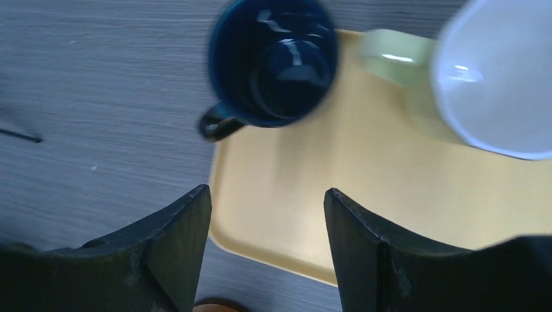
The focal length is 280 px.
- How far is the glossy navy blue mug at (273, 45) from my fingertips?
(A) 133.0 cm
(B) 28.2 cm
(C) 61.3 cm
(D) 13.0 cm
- (D) 13.0 cm
